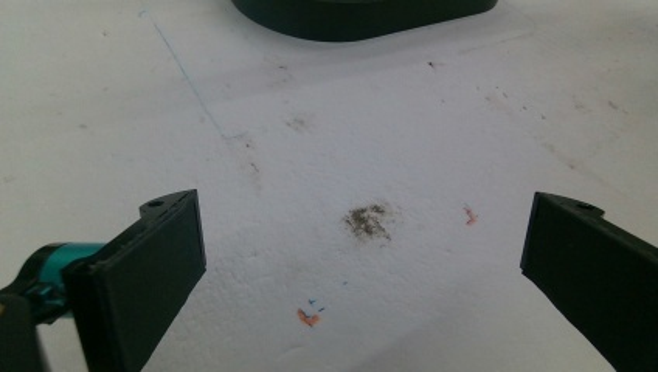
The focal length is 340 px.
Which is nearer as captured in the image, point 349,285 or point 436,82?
point 349,285

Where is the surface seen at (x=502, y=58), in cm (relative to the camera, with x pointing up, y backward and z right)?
(10.9, -28.4, 14.7)

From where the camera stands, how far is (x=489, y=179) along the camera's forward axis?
198 mm

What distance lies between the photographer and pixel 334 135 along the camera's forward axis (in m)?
0.200

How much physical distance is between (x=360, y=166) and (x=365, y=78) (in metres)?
0.083

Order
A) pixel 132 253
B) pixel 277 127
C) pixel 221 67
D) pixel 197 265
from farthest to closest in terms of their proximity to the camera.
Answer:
1. pixel 221 67
2. pixel 277 127
3. pixel 197 265
4. pixel 132 253

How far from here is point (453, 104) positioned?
235mm

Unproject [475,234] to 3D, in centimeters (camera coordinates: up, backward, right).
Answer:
(-2.5, -17.3, 7.5)

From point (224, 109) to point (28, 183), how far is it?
0.100 meters

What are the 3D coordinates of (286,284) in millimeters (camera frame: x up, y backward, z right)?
(-42, -144, -18)

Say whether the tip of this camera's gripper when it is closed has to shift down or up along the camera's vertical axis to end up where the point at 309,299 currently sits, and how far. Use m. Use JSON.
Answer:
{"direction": "down", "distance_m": 0.040}

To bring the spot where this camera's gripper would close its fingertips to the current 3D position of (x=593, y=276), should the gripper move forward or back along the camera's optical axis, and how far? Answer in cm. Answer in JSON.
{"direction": "back", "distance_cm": 3.8}

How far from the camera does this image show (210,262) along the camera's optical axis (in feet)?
0.474

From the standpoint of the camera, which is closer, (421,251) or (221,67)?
(421,251)

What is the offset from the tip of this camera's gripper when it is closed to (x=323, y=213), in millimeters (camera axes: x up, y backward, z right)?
(-6, -54, -12)

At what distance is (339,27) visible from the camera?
0.250m

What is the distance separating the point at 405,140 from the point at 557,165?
0.100 m

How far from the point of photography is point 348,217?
0.168 m

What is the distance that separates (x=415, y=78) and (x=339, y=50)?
0.200 ft

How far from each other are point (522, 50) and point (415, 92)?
5.46 inches

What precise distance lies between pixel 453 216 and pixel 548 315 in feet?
0.199

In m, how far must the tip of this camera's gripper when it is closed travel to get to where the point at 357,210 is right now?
0.058

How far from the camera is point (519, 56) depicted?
29.0 cm

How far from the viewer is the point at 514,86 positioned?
0.855 ft

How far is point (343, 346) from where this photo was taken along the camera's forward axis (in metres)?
0.133

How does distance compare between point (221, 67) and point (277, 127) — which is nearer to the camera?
point (277, 127)

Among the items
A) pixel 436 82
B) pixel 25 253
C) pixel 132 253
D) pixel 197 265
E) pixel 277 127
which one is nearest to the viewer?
pixel 132 253
